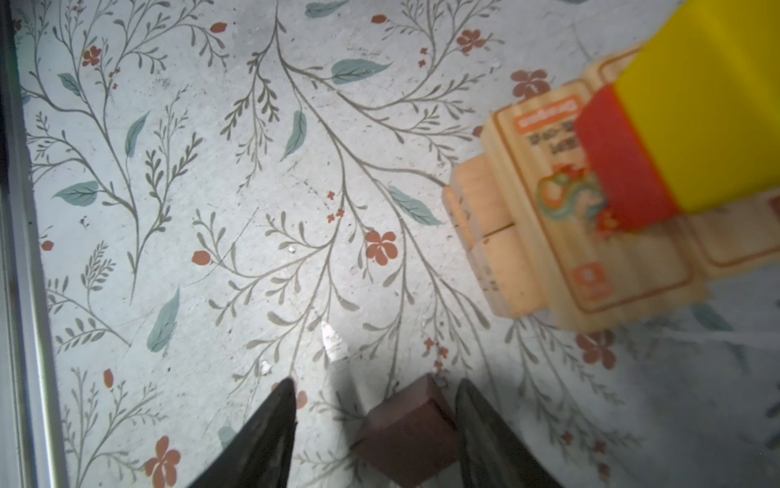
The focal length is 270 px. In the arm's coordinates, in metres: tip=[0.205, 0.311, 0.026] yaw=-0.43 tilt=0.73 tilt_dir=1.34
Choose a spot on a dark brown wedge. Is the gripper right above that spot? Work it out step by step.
Dark brown wedge: pixel (407, 435)
Where the gripper would land: (380, 382)
Error right in the image: about 0.011 m
Error up in the image: about -0.012 m
Image right, in the arm's axes = (cos(yaw), sin(yaw)) = (cos(-0.43), sin(-0.43)) = (0.909, -0.417)
Image up, in the arm's axes = (-sin(yaw), cos(yaw)) = (0.417, 0.909)
Move = error right * image right + error up * image up = 0.011 * (0.909, -0.417) + (-0.012) * (0.417, 0.909) = (0.005, -0.015) m
Goal = tip + move = (0.205, 0.311) + (0.005, -0.015) = (0.210, 0.296) m
Distance to move = sqrt(0.005^2 + (-0.015)^2) = 0.016 m
Lined up (within 0.02 m)? 0.016 < 0.02, so yes
